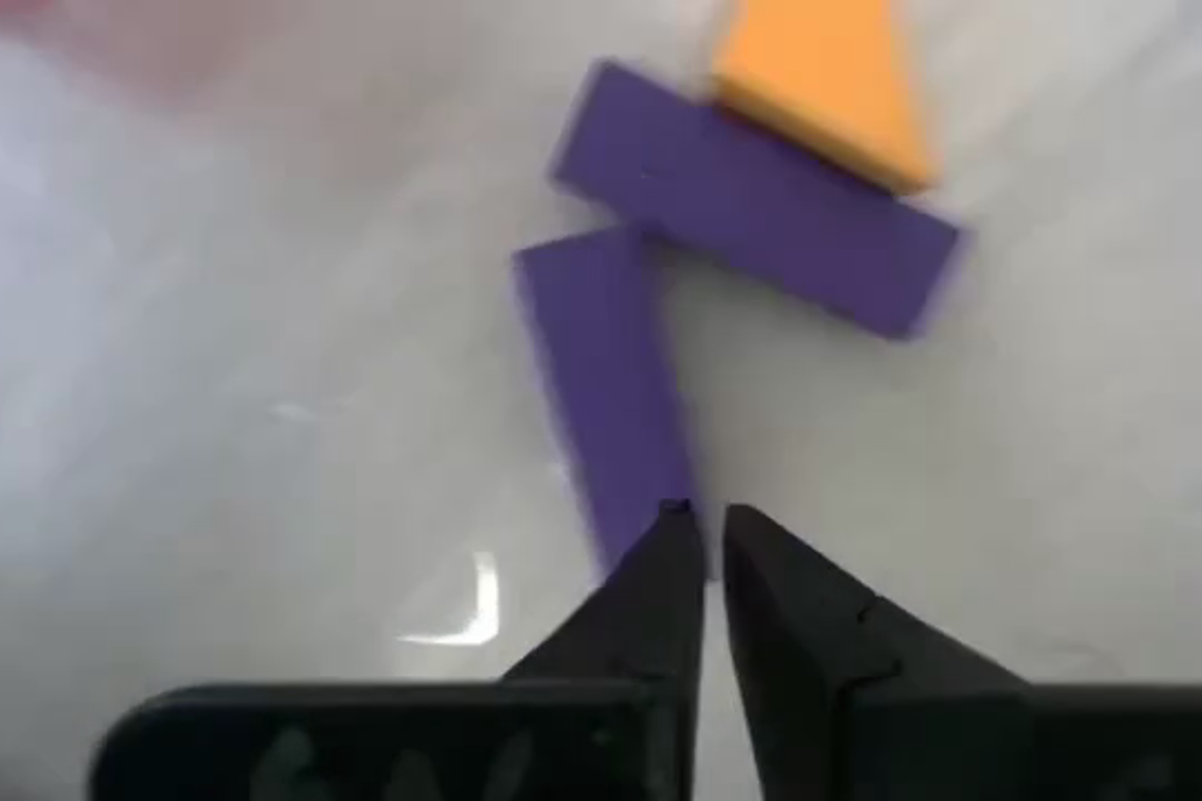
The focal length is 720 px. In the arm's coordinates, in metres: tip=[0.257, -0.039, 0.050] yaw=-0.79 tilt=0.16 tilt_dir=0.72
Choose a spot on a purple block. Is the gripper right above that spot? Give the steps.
Purple block: pixel (602, 390)
Where the gripper would land: (696, 466)
Offset right in the image ~ -0.018 m
Offset up in the image ~ 0.017 m
Image right, in the arm's axes = (cos(yaw), sin(yaw)) = (cos(-0.79), sin(-0.79)) = (0.704, -0.710)
Image up, in the arm's axes = (-sin(yaw), cos(yaw)) = (0.710, 0.704)
Move = offset right * image right + offset up * image up = -0.018 * (0.704, -0.710) + 0.017 * (0.710, 0.704) = (-0.001, 0.025) m
Goal = tip + move = (0.257, -0.039) + (-0.001, 0.025) = (0.256, -0.014) m
Length of the move = sqrt((-0.001)**2 + 0.025**2) = 0.025 m
Lined up (within 0.02 m)? 0.025 >= 0.02, so no
